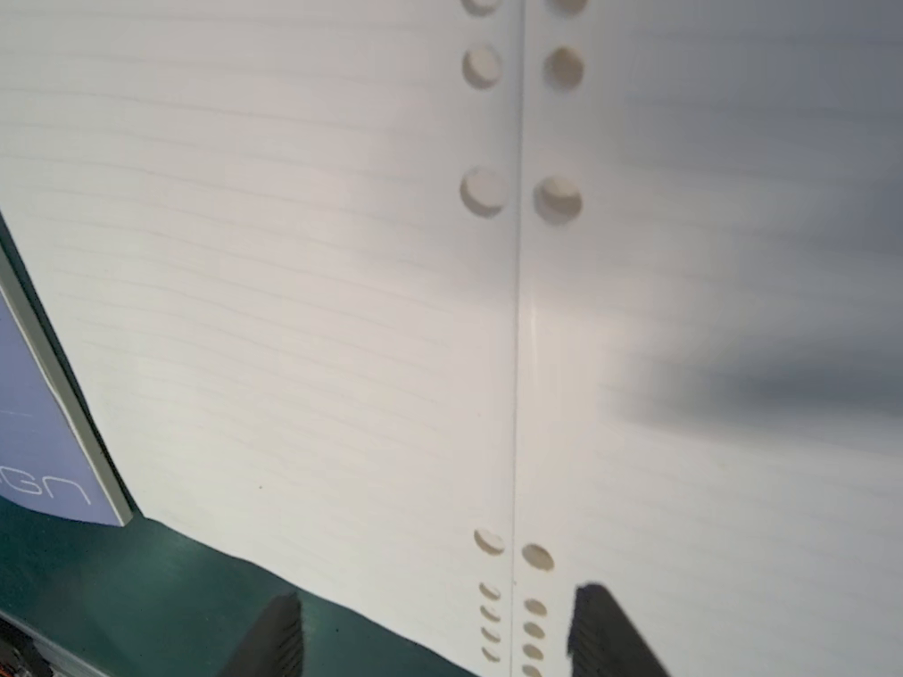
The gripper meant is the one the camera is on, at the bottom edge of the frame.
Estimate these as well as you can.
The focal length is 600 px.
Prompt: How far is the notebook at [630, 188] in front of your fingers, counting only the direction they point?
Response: 28 millimeters

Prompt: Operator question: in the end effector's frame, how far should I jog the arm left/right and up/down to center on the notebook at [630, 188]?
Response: 31 millimeters right and 62 millimeters up

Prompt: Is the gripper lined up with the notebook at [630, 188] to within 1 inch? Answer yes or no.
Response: no

